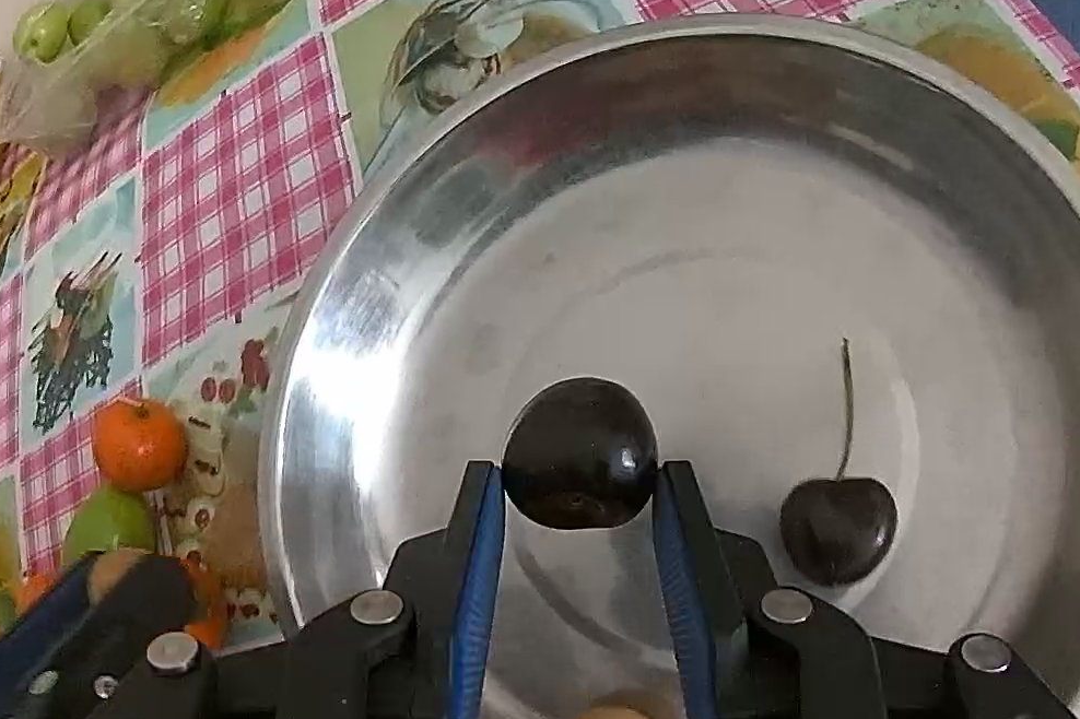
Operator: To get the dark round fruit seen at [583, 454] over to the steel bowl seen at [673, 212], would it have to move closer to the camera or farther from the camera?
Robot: farther
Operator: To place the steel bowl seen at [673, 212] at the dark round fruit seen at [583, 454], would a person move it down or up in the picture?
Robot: down
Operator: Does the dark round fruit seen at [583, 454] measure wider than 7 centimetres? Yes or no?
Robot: No.
